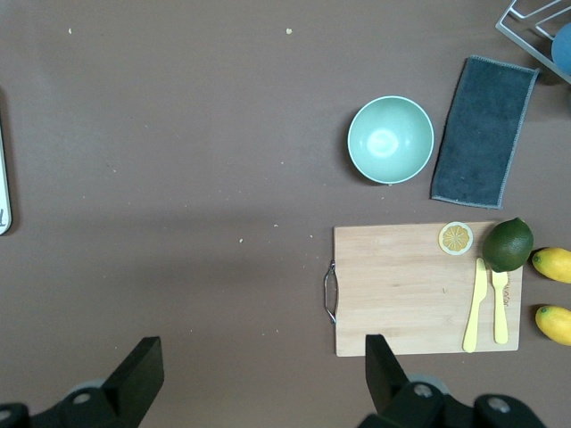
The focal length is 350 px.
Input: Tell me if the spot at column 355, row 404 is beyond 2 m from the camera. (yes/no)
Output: no
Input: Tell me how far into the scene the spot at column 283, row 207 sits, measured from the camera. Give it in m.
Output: 0.594 m
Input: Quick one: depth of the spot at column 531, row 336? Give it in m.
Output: 0.621 m
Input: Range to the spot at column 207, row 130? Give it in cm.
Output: 57.6 cm
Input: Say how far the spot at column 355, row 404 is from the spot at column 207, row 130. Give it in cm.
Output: 56.4 cm
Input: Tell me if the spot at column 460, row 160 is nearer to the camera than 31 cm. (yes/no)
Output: no
